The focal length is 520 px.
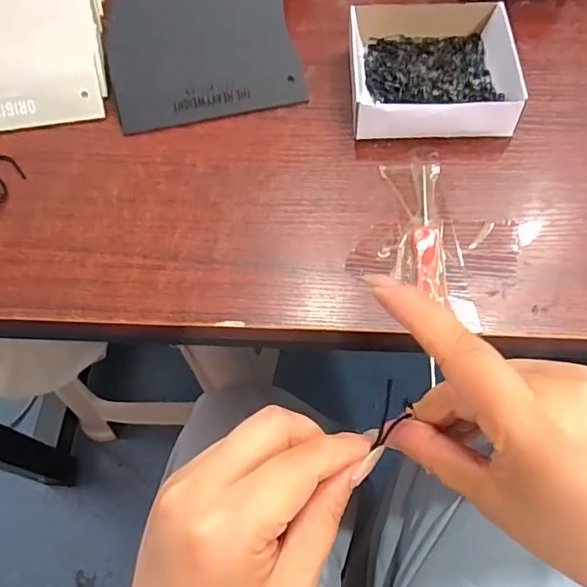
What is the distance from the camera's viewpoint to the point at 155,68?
37.5 centimetres

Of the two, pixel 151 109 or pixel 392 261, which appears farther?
pixel 151 109

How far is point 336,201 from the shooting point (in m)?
0.322

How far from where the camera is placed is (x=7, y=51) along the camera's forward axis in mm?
377

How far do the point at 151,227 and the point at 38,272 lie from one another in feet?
0.224

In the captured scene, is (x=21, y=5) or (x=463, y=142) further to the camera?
(x=21, y=5)

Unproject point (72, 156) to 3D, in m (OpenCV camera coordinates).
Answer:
(-0.144, -0.088, 0.356)

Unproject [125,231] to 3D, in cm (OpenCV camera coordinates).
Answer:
(-10.0, -3.6, 32.1)

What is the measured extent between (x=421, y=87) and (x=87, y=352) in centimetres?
52.9

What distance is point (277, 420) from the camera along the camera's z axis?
0.597ft

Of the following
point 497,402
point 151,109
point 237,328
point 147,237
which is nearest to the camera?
point 497,402

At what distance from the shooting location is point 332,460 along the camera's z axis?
17.7 cm

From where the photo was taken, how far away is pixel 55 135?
367 millimetres

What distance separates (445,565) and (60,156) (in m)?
0.420

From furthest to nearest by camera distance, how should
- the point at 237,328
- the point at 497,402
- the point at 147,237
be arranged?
the point at 147,237, the point at 237,328, the point at 497,402

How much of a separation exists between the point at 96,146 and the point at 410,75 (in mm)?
218

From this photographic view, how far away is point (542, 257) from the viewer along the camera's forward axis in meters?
0.288

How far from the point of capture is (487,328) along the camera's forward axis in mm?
270

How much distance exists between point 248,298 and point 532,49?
0.281m

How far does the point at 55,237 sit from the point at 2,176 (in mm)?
64

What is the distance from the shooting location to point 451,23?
38.4 cm

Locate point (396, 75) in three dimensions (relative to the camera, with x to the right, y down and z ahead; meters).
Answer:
(0.071, -0.148, 0.366)
